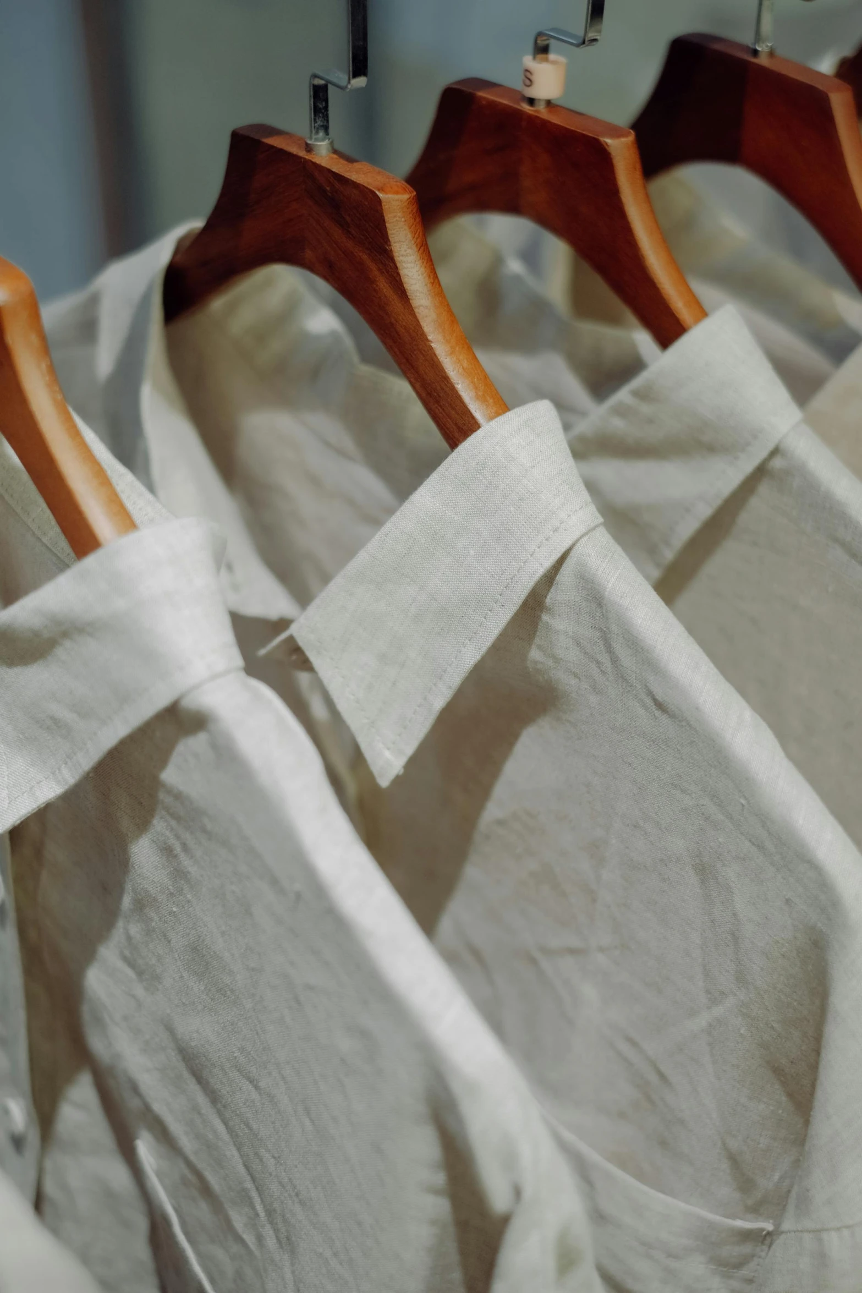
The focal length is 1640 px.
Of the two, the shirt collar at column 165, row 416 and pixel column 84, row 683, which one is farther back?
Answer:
shirt collar at column 165, row 416
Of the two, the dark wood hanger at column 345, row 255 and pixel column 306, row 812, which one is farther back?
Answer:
dark wood hanger at column 345, row 255
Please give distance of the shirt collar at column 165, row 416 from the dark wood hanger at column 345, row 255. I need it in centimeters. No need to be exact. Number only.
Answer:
12
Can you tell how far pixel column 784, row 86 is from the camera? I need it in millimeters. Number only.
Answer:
693
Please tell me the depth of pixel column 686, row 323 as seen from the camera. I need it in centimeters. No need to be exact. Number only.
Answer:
64
